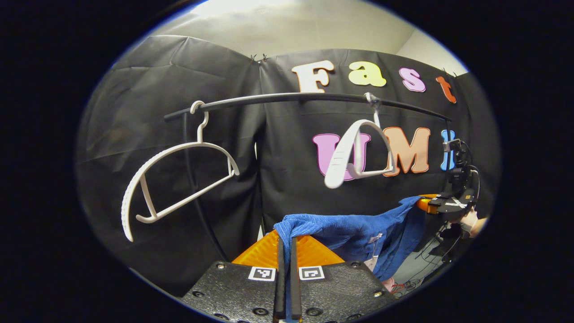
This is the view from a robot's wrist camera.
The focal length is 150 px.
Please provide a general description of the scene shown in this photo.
The wide-angle view shows a black rail with white hangers on it, set in front of black curtains decorated with large colourful letters. A piece of blue fabric extends across the lower part of the scene, near a black and orange gripper in the foreground. Another piece of robotic equipment is visible at the right.

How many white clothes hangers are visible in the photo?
Two white clothes hangers are visible.

Next, the distance between the black rail at [291, 96] and the spot at pixel [319, 211]. [millimetres] Tell me briefly.
It's about 802mm.

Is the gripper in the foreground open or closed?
The gripper is closed on the blue fabric.

